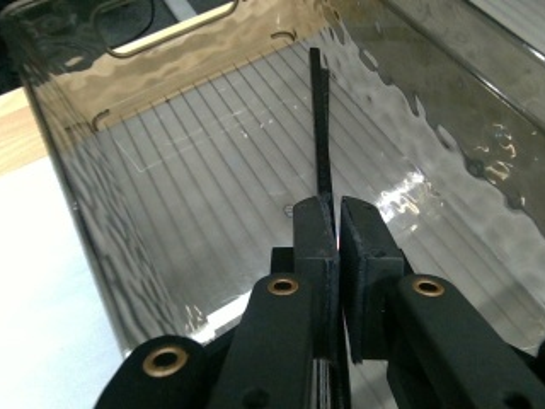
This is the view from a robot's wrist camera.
Input: How far is the black stick @ (319, 120) from me, looking through this camera?
Output: 225 millimetres.
Input: From the camera, how far is the spot at pixel (242, 23)?
Output: 243 millimetres.
Input: Compared to the spot at pixel (460, 157), how much farther from the lens is the spot at pixel (169, 75)?
Output: 75 millimetres.
